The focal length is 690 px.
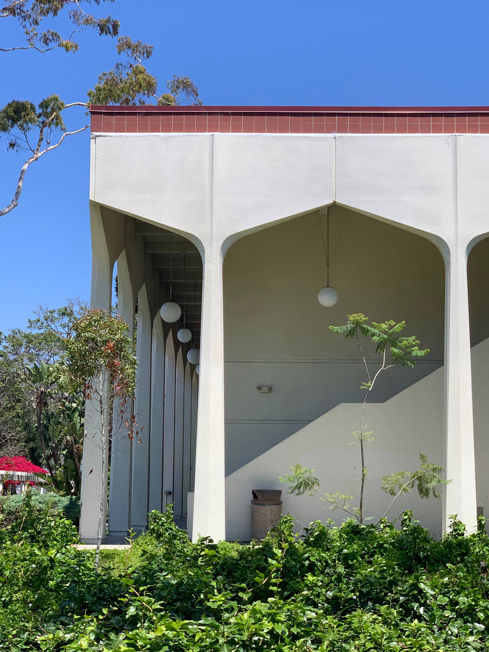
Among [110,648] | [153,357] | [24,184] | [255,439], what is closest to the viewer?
[110,648]

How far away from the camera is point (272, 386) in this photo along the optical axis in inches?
474

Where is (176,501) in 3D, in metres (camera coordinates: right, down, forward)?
(-2.35, 6.08, 23.83)

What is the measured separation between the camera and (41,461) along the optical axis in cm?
2735

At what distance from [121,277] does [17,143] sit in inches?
338

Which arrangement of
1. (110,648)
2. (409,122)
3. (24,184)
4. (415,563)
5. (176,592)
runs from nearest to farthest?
1. (110,648)
2. (176,592)
3. (415,563)
4. (409,122)
5. (24,184)

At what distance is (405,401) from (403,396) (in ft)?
0.33

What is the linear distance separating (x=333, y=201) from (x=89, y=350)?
153 inches

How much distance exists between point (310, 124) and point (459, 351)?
12.3 ft

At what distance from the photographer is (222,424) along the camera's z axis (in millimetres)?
9038

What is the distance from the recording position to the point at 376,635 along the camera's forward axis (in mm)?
3625

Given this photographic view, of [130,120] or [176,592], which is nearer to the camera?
[176,592]

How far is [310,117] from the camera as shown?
9.70 metres

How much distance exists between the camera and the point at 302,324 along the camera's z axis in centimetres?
1225

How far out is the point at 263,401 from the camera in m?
12.0

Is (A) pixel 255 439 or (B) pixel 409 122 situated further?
(A) pixel 255 439

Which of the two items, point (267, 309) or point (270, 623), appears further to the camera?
point (267, 309)

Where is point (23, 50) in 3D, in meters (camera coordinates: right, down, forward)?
(-6.39, -7.94, 19.84)

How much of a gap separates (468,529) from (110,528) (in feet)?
23.5

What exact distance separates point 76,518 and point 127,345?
4.28 metres

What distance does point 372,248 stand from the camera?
40.2ft

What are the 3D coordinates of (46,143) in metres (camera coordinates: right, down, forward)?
(-5.80, -5.36, 20.17)

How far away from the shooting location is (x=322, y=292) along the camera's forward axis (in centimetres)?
1102
